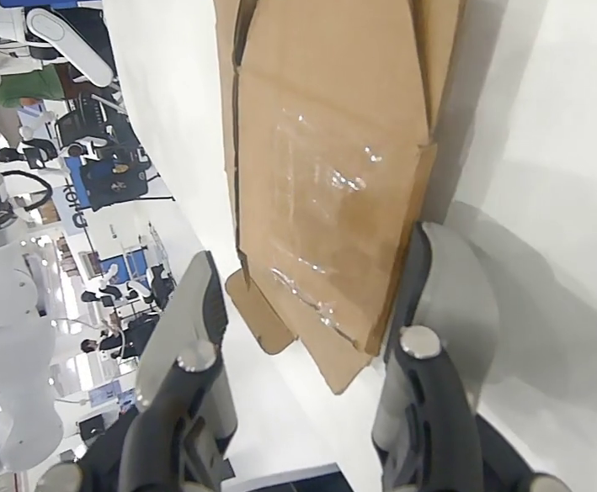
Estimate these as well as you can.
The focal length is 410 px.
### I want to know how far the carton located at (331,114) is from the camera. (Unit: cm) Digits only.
11.4

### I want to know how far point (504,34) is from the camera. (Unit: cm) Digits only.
8.6

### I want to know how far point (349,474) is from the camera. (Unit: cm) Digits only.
22.8

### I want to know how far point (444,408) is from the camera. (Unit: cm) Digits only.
7.2

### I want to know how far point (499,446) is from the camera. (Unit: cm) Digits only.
7.5

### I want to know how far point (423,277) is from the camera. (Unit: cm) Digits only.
9.4

